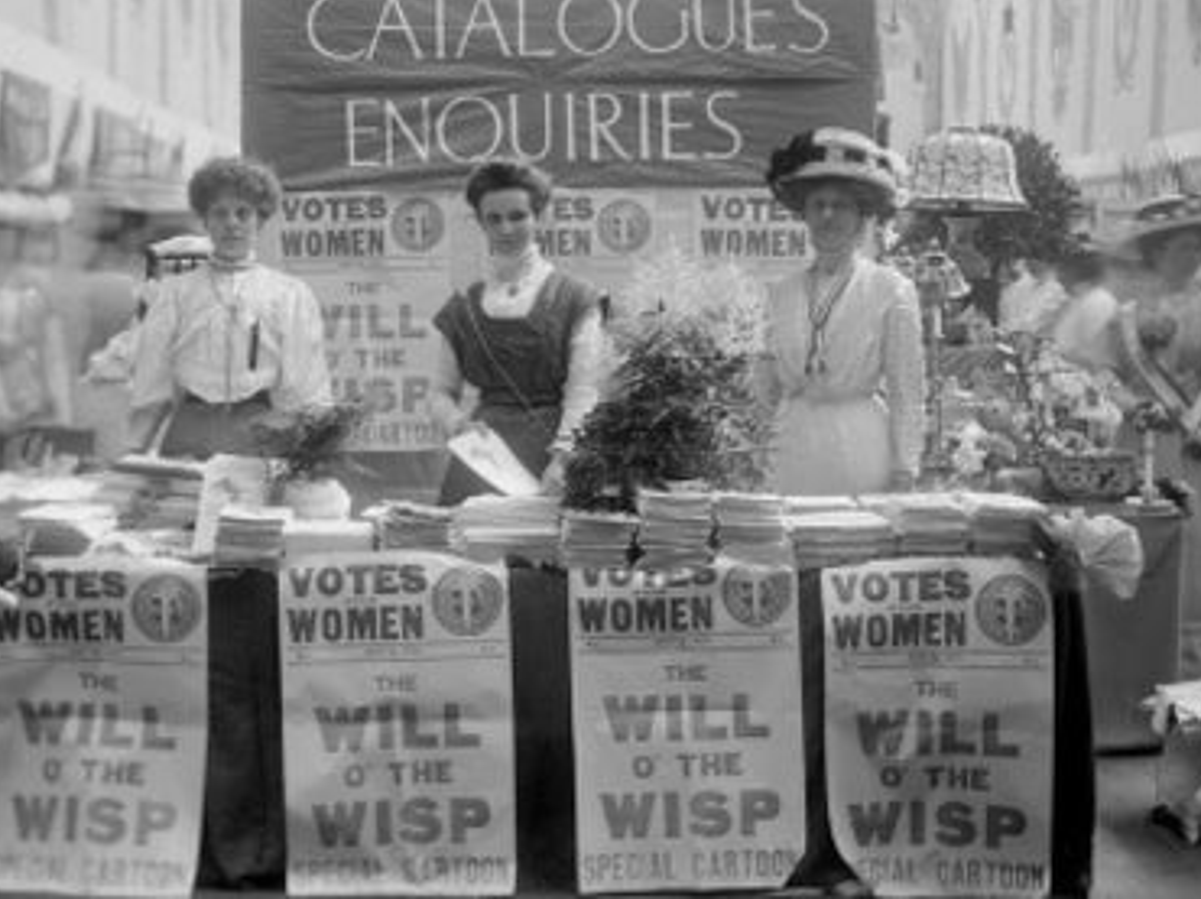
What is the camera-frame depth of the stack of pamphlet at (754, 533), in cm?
381.8
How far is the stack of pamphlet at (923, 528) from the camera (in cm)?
388.5
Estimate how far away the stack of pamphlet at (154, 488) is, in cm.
410.5
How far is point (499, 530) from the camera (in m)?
3.91
